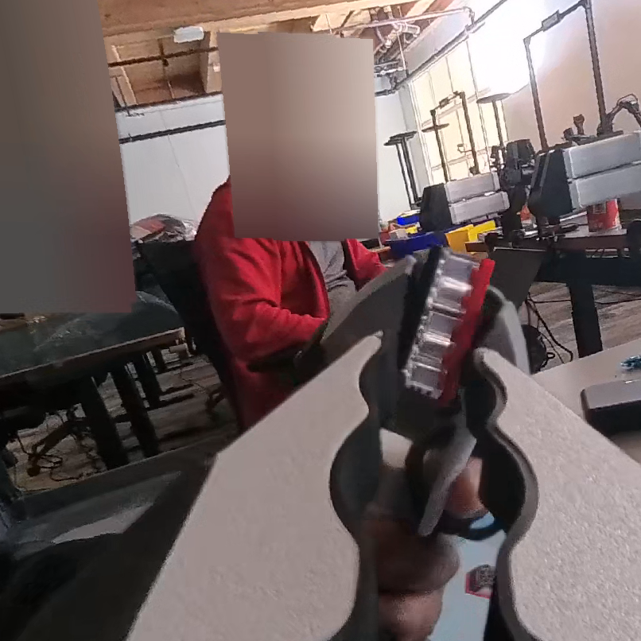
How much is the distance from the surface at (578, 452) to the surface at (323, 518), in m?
Roughly 0.041m.

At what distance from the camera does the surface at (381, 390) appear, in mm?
It's 126mm away.

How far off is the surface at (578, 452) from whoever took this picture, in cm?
Somewhere near 9.2cm.

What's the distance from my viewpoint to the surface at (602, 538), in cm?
Maybe 7.6cm.

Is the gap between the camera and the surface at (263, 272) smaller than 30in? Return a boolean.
False

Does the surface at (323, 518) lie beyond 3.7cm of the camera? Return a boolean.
True

